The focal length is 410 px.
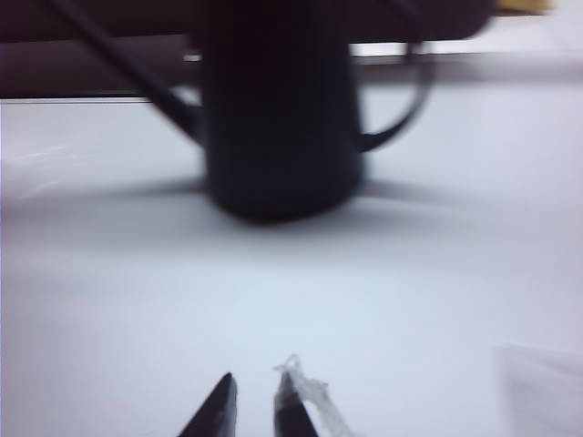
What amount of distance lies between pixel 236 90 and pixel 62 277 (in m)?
0.18

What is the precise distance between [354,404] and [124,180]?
298 millimetres

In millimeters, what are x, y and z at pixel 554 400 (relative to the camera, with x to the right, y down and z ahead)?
(122, 87, 197)

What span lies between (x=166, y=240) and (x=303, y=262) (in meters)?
0.11

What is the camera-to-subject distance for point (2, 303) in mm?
281

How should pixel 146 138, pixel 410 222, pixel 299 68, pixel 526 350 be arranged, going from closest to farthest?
pixel 526 350 < pixel 299 68 < pixel 410 222 < pixel 146 138

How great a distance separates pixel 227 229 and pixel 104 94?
38.9cm

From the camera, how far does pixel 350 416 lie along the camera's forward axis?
199 millimetres

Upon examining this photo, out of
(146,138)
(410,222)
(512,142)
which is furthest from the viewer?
(146,138)

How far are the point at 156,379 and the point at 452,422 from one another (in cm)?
15.2

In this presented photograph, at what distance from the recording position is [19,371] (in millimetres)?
236

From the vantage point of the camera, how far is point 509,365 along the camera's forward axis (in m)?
0.21

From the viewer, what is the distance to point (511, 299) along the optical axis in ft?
0.80

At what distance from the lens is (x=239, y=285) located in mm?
274

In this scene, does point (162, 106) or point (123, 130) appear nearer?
point (162, 106)

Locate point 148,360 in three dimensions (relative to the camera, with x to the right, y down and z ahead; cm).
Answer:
(-8.4, 8.1, 23.5)

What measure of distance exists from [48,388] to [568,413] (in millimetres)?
263

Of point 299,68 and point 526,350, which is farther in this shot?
point 299,68

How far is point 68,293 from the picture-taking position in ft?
0.92

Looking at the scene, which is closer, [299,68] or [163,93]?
[299,68]

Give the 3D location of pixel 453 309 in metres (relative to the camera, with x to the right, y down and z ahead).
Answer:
(0.092, 0.054, 0.243)

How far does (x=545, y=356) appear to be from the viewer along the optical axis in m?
0.21

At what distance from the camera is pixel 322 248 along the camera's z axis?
294 millimetres
